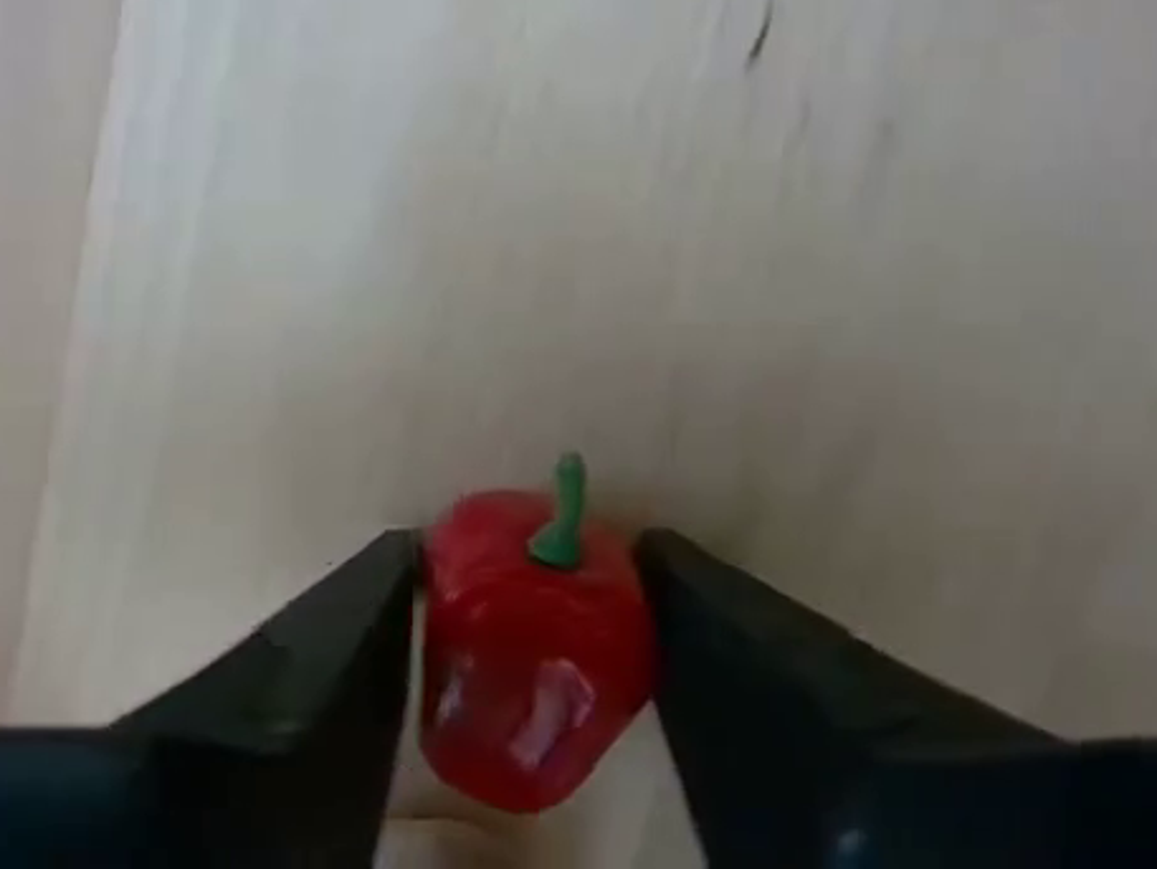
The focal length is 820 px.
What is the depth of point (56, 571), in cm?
11.1
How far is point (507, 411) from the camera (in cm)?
10.3
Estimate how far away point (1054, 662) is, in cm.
10.8
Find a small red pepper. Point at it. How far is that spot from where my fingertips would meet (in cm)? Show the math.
Where the fingertips would meet: at (536, 564), depth ≈ 11.0 cm
Small red pepper: at (527, 667), depth ≈ 8.9 cm
Ahead = object depth - fingertip depth = 8.9 - 11.0 = -2.1 cm
Right of the fingertips ≈ -0.3 cm
Down from the fingertips ≈ 0.8 cm
Total distance = √(ahead² + right² + down²) = √((-2.1)² + (-0.3)² + 0.8²) = 2.3 cm
